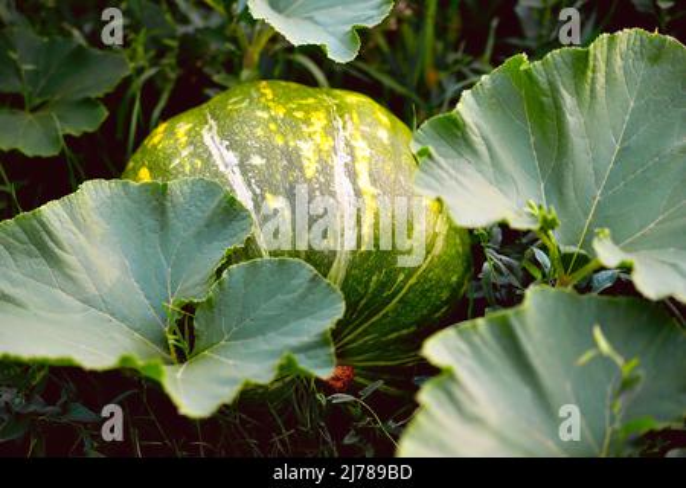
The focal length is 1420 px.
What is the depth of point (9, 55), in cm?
139.5
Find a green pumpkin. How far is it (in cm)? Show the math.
Location: (340, 173)
Edge pixels: (212, 99), (447, 313)
Span in pixels = sqrt((447 - 212)**2 + (313 - 99)**2) = 318 px
True span ~ 27.0 cm
Distance = focal length * true span / span in pixels = 1420 * 27.0 / 318 = 120.6 cm
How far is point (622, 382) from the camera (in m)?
0.986
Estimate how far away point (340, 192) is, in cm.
118.3
